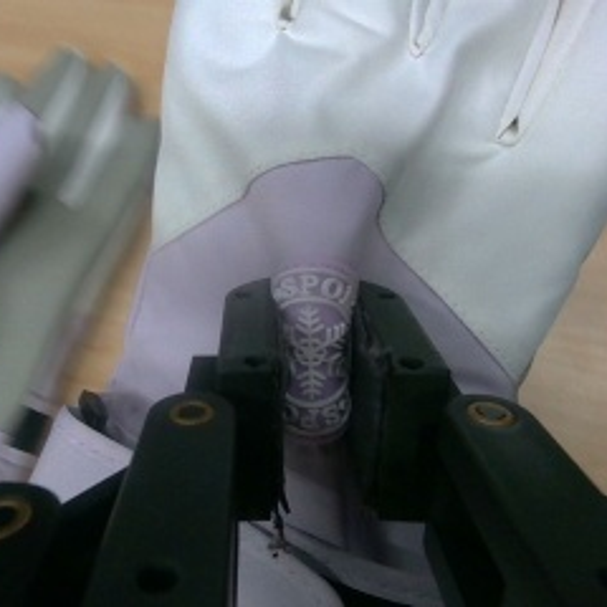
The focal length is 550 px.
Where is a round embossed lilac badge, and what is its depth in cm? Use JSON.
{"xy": [312, 287], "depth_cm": 8.9}
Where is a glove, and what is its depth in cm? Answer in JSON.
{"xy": [403, 137], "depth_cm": 9.9}
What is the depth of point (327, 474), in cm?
8.5
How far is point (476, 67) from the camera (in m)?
0.103
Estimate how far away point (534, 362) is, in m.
0.213
